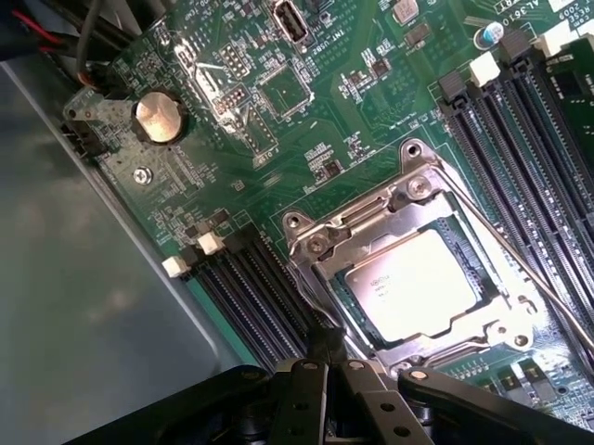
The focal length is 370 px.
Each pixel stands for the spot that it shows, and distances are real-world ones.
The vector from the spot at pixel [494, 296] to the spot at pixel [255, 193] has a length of 10.6 cm.
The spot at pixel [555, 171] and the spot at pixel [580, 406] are 10.9 cm apart.
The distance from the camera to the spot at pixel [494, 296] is 14.5 cm.
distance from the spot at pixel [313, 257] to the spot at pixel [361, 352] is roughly 5.1 cm
